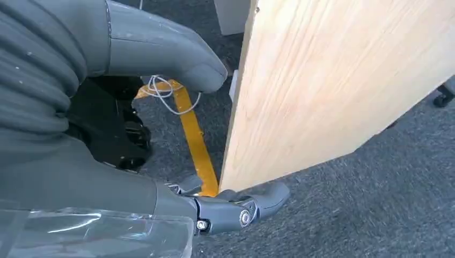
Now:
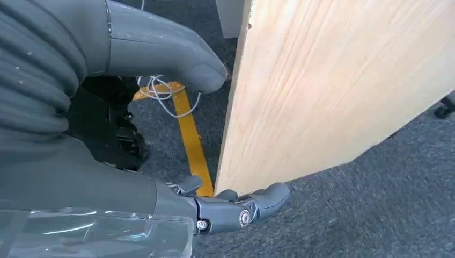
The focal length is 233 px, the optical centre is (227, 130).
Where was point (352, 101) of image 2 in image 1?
[354, 89]
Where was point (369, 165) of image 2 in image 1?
[370, 155]
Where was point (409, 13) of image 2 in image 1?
out of view
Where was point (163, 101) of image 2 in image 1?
[164, 98]
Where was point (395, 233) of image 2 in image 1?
[398, 220]
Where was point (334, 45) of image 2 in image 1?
[336, 31]
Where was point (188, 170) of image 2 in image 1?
[192, 165]
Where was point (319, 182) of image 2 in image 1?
[322, 173]
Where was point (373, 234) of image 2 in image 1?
[377, 222]
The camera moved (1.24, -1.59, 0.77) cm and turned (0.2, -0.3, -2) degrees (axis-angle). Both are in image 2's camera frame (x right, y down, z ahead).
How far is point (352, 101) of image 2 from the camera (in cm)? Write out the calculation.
Same point in image 1: (354, 89)
Lens distortion: small
With the camera's turn undone = (354, 89) rotated by (-0.2, 0.3, 2) degrees = (357, 94)
Shift in y = 94 − 101 = -7 px, too small to triangulate
Depth by eye ≈ 45.1 cm
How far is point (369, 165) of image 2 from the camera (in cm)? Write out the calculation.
Same point in image 1: (370, 155)
Lens distortion: small
With the camera's turn undone = (370, 155) rotated by (-0.2, 0.3, 2) degrees = (371, 161)
Shift in y = 161 − 165 = -4 px, too small to triangulate
Depth by eye ≈ 96.8 cm
